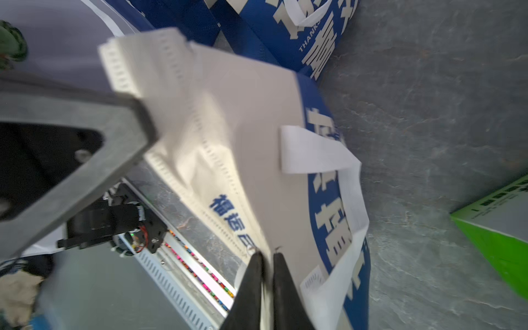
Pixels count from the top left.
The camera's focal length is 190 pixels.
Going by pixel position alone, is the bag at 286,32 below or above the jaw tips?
above
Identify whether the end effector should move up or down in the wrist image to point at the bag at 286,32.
up
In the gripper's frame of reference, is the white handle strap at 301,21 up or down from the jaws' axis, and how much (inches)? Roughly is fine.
up 5 inches
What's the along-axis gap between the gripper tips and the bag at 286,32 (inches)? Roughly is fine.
8 inches
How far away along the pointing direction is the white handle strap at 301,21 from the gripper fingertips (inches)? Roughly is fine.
8 inches
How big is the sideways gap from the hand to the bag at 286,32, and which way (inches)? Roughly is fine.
right 1 inch
